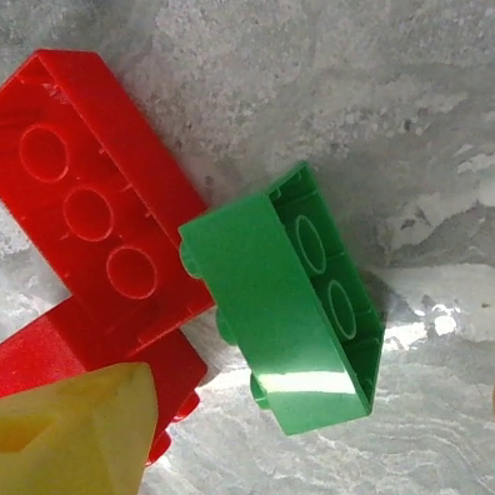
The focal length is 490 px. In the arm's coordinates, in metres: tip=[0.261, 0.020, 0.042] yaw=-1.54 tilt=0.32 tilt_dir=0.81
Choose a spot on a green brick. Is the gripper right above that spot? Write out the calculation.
Green brick: at (298, 311)
Where the gripper would land: (325, 384)
Gap right in the image ~ -0.005 m
Gap up in the image ~ 0.015 m
Image right, in the arm's axes = (cos(yaw), sin(yaw)) = (cos(-1.54), sin(-1.54)) = (0.031, -1.000)
Image up, in the arm's axes = (-sin(yaw), cos(yaw)) = (1.000, 0.031)
Move = gap right * image right + gap up * image up = -0.005 * (0.031, -1.000) + 0.015 * (1.000, 0.031) = (0.015, 0.005) m
New position = tip + move = (0.261, 0.020) + (0.015, 0.005) = (0.276, 0.025) m
Length of the move = sqrt(0.015**2 + 0.005**2) = 0.016 m
Lined up (within 0.02 m)? 0.016 < 0.02, so yes
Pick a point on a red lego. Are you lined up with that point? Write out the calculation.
Red lego: at (61, 143)
Where the gripper would land: (325, 384)
Gap right in the image ~ -0.058 m
Gap up in the image ~ 0.045 m
Image right, in the arm's axes = (cos(yaw), sin(yaw)) = (cos(-1.54), sin(-1.54)) = (0.031, -1.000)
Image up, in the arm's axes = (-sin(yaw), cos(yaw)) = (1.000, 0.031)
Move = gap right * image right + gap up * image up = -0.058 * (0.031, -1.000) + 0.045 * (1.000, 0.031) = (0.043, 0.059) m
New position = tip + move = (0.261, 0.020) + (0.043, 0.059) = (0.304, 0.079) m
Length of the move = sqrt(0.043**2 + 0.059**2) = 0.073 m
Lined up (within 0.02 m)? 0.073 >= 0.02, so no
